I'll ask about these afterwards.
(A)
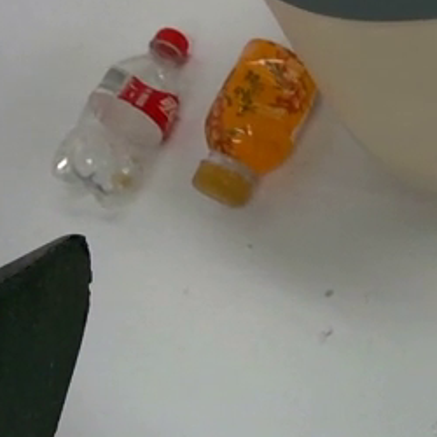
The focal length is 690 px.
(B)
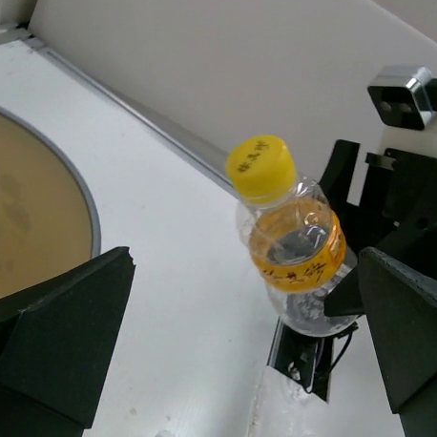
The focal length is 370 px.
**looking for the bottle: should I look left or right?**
Right

